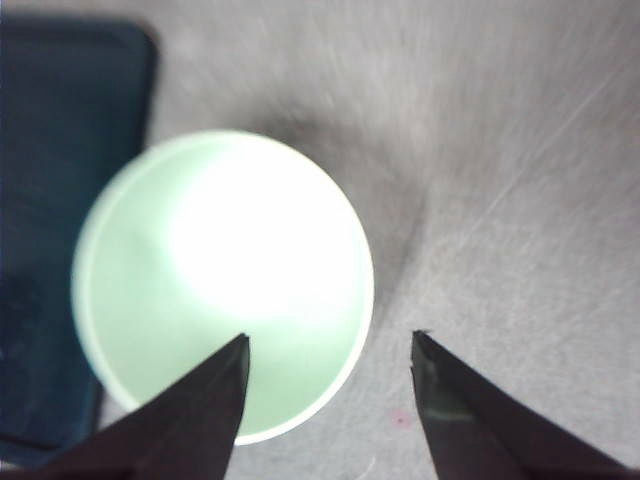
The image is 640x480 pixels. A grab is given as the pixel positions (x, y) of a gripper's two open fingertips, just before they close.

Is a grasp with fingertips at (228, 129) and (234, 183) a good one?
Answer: Yes

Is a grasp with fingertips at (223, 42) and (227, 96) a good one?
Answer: No

